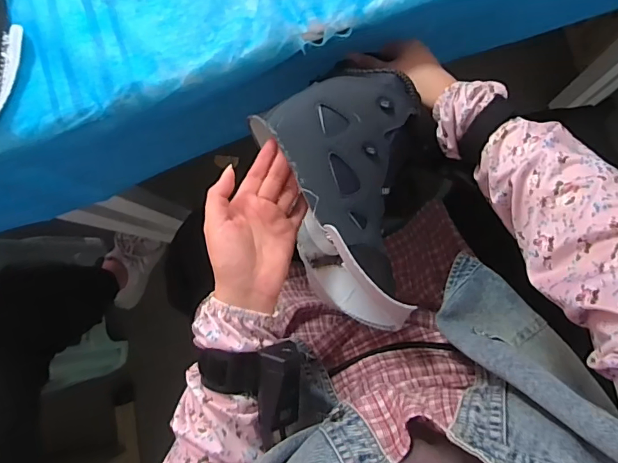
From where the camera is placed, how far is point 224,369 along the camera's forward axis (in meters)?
0.376

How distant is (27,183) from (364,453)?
19.80 inches

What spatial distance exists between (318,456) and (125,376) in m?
0.985

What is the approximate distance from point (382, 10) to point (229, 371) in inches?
13.72

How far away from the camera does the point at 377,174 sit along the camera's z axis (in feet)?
1.360

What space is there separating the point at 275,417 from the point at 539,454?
19.6cm

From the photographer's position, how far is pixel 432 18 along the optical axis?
1.756 feet

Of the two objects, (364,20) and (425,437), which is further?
(364,20)

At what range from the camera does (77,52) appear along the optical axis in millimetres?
430

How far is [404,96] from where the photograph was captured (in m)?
0.404

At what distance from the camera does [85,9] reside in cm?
43.6

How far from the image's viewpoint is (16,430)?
685 millimetres

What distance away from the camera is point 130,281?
1.102 meters

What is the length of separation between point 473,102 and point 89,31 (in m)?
0.368

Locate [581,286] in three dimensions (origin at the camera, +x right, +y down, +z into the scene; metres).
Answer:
(0.191, 0.038, 0.315)

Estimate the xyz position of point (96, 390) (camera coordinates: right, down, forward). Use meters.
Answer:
(-0.502, 0.375, 1.063)

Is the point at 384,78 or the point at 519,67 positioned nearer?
the point at 384,78

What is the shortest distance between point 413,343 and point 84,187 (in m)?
0.482

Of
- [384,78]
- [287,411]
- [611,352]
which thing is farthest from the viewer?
[384,78]

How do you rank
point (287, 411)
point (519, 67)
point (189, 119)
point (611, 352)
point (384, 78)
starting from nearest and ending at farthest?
point (611, 352) → point (287, 411) → point (384, 78) → point (189, 119) → point (519, 67)

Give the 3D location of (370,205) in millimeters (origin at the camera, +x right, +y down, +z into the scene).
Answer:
(57, -24, 415)

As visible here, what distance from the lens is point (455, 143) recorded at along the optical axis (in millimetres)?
436

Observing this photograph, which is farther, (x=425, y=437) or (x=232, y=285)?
(x=232, y=285)
